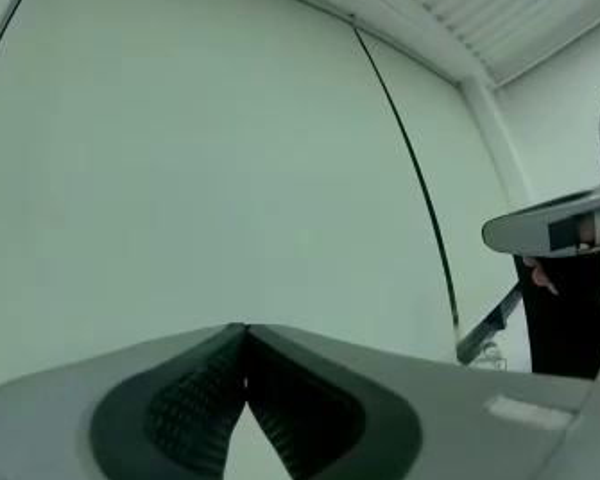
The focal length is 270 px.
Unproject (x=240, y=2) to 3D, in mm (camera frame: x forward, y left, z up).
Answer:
(839, 197, 975)

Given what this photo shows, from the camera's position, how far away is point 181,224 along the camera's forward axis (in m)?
0.563

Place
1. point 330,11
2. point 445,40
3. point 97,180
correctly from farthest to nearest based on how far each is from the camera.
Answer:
1. point 445,40
2. point 330,11
3. point 97,180

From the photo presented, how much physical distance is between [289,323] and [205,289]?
234 millimetres

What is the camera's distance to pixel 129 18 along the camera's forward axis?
54.5 cm

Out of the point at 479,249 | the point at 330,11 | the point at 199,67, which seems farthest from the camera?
the point at 479,249

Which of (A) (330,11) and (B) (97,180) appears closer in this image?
(B) (97,180)

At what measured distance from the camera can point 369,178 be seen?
100.4 cm

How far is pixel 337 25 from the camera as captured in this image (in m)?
1.221

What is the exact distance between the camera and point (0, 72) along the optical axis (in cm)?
31.8

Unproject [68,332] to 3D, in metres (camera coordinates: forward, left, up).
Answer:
(0.390, 0.421, -0.196)

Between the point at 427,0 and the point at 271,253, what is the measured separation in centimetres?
224.0

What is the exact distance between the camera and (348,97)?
1.063m

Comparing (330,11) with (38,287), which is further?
(330,11)

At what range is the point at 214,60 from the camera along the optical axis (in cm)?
70.0

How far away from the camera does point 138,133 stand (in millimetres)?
529

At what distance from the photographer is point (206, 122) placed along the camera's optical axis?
64.5 centimetres

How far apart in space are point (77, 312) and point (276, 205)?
21.16 inches

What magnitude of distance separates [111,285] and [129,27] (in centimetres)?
75.0

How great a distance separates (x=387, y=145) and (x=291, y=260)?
74.4 centimetres

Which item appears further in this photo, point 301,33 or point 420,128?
point 420,128

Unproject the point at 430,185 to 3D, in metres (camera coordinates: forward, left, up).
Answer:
(1.295, -0.647, 0.249)

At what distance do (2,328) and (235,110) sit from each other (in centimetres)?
78.1
